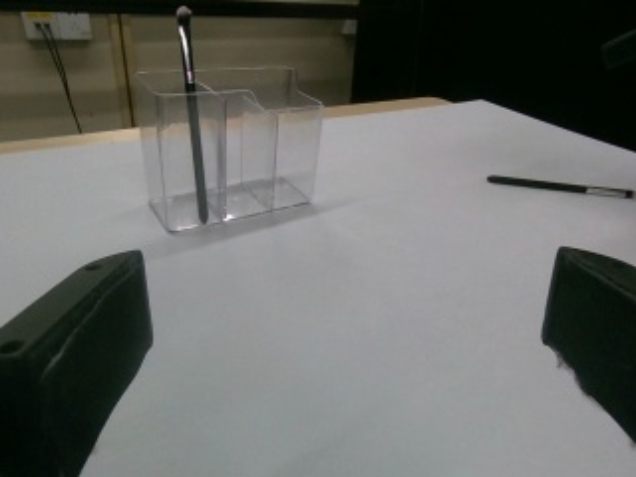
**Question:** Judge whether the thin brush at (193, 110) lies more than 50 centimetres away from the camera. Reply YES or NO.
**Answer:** NO

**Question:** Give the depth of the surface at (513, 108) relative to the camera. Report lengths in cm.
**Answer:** Estimated at 124.1 centimetres.

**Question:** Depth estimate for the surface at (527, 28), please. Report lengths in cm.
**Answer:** The depth is 114.7 centimetres.

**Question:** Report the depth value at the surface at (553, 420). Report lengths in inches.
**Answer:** It's about 8.4 inches away.

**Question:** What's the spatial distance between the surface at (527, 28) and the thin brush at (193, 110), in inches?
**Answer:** The distance is about 46.5 inches.

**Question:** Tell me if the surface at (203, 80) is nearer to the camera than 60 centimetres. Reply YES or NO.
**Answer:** YES

